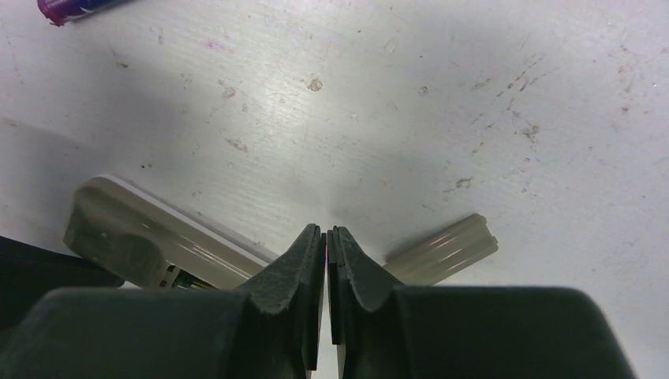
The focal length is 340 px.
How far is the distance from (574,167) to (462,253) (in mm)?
60

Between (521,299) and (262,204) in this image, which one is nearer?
(521,299)

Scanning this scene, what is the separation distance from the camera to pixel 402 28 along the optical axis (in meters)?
0.127

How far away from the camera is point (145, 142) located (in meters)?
0.158

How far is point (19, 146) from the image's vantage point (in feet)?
0.543

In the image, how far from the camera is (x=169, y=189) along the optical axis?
0.555 feet

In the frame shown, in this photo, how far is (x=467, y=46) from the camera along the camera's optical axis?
0.420 feet

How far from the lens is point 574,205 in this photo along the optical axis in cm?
15.3

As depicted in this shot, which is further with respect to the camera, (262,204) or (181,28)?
(262,204)

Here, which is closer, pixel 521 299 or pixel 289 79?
pixel 521 299

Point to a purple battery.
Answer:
(71, 8)

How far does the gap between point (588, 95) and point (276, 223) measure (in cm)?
14.4

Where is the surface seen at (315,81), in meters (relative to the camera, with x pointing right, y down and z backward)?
(-0.007, -0.043, -0.139)

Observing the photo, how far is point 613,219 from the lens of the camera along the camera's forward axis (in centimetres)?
15.5

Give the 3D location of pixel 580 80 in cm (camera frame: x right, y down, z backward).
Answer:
(9.5, -4.1, -13.0)

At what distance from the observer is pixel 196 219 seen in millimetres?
176

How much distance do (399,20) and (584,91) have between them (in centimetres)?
7.7

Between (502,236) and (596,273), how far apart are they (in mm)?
54
